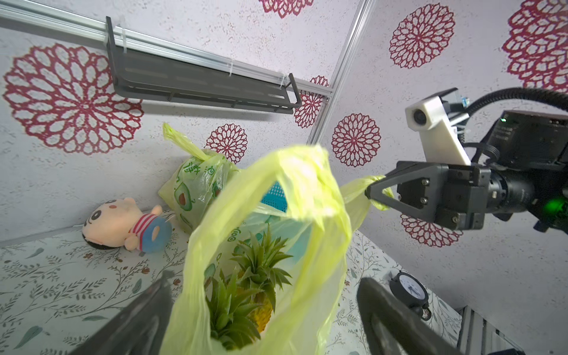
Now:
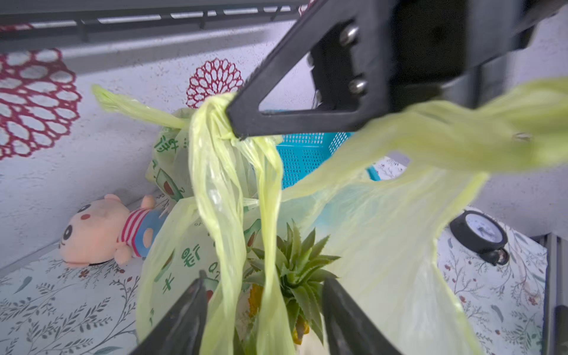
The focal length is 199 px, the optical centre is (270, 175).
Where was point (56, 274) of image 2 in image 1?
[65, 251]
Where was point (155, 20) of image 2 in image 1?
[207, 97]
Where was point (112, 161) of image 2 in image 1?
[140, 173]
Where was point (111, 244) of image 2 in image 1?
[124, 233]
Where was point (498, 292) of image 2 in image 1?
hidden
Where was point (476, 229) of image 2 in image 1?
[406, 287]
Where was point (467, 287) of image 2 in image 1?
hidden
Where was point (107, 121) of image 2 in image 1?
[150, 146]
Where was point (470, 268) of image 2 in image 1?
hidden
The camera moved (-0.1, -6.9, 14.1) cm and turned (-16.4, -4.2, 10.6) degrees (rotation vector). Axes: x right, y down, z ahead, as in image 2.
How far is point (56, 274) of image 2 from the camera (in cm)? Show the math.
Match in image 1: (65, 251)
Lens distortion: small, but non-square pixels can throw off triangulation
Estimated depth ≈ 36.2 cm
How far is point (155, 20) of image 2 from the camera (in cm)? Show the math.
Match in image 1: (207, 97)
Lens distortion: small, but non-square pixels can throw off triangulation
Estimated depth ≈ 26.1 cm
